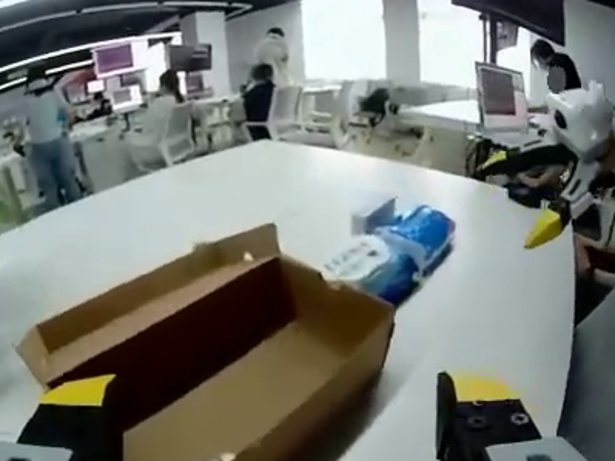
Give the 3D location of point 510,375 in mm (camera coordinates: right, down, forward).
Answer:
(239, 163, 296)

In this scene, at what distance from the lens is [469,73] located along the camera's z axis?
4.129m

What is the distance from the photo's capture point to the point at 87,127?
2.917 m

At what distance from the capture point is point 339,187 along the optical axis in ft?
2.673

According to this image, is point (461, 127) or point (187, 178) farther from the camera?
point (461, 127)

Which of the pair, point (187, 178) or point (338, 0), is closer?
point (187, 178)

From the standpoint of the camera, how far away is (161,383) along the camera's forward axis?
0.913ft

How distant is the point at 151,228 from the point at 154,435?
0.479 m

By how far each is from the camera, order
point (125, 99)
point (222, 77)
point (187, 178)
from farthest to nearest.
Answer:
point (222, 77) → point (125, 99) → point (187, 178)

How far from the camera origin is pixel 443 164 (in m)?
2.378

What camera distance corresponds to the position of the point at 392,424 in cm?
26.4

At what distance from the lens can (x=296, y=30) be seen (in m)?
5.367

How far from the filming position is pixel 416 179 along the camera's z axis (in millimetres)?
861

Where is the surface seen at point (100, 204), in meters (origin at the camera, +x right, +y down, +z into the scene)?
(-0.576, -0.077, 0.783)

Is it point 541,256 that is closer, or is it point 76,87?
point 541,256

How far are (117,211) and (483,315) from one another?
81.5 cm

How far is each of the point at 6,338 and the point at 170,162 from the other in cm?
246.4

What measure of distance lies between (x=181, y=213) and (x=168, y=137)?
2.203 m

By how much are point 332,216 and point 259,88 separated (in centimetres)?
274.7

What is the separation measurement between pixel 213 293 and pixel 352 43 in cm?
578.3

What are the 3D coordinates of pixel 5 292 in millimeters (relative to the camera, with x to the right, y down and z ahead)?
(-576, 118, 417)

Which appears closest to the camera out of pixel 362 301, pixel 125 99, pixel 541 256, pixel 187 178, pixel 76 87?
pixel 362 301

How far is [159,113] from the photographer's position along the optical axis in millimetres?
2441
